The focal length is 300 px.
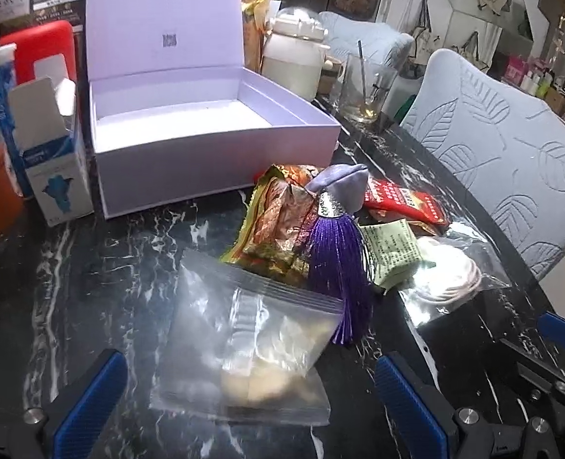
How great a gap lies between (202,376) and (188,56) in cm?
39.5

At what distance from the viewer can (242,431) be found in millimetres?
123

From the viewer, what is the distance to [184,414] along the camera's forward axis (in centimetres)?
12.2

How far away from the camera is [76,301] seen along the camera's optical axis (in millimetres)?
150

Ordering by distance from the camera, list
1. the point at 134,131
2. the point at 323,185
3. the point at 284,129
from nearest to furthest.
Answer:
1. the point at 323,185
2. the point at 284,129
3. the point at 134,131

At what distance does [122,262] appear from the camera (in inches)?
7.12

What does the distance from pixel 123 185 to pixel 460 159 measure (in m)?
0.53

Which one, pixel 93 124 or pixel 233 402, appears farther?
pixel 93 124

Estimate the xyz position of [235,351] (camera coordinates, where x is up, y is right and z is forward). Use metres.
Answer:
(-0.053, -0.020, 0.123)

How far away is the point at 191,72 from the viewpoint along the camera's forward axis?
367mm

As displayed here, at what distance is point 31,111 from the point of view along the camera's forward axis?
0.13 meters

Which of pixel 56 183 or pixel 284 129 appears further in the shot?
pixel 284 129

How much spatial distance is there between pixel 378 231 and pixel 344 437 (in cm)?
15.1

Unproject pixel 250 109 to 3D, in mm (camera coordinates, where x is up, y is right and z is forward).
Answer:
(176, -42, 412)

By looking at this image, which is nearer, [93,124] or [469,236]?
[93,124]

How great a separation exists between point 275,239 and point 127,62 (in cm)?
33.0

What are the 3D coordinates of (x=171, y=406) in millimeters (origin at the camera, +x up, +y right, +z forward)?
(-88, -54, 123)

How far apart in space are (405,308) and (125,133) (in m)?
0.34

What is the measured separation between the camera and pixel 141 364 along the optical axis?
0.14 metres

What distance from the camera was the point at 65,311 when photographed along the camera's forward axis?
14.4 cm

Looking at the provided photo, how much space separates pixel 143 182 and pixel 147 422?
16.6cm

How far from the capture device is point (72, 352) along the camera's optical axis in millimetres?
127

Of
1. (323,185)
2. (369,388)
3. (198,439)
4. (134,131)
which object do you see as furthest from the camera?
(134,131)
